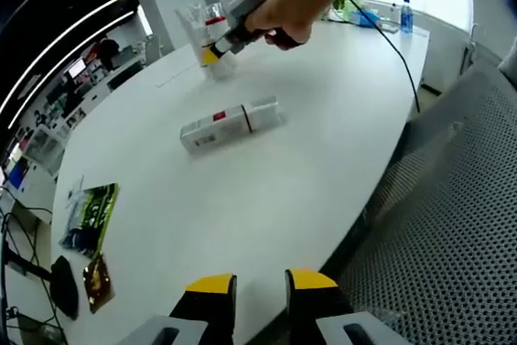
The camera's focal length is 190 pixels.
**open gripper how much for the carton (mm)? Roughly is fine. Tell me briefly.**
About 37 mm.

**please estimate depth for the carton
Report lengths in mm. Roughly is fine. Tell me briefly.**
Its depth is about 208 mm.

